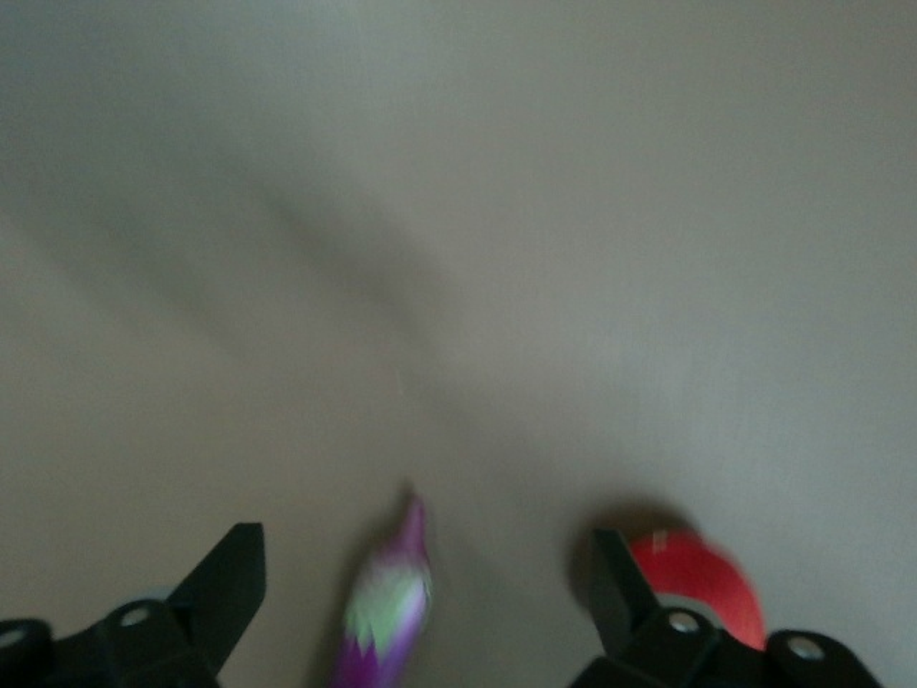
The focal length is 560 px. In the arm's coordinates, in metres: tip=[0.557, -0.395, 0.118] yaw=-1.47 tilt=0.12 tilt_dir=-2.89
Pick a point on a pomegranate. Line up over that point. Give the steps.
Pomegranate: at (709, 588)
Where the gripper would land: (438, 422)
Gap right in the image ≈ 0.120 m
Gap up in the image ≈ -0.060 m
Image right, in the arm's axes = (cos(yaw), sin(yaw)) = (cos(-1.47), sin(-1.47)) = (0.101, -0.995)
Image up, in the arm's axes = (-sin(yaw), cos(yaw)) = (0.995, 0.101)
Move = gap right × image right + gap up × image up = 0.120 × (0.101, -0.995) + (-0.060) × (0.995, 0.101) = (-0.048, -0.125) m
New position = tip + move = (0.557, -0.395) + (-0.048, -0.125) = (0.509, -0.520) m
Distance to move = √((-0.048)² + (-0.125)²) = 0.134 m
Already lined up (within 0.02 m)? 0.134 ≥ 0.02, so no
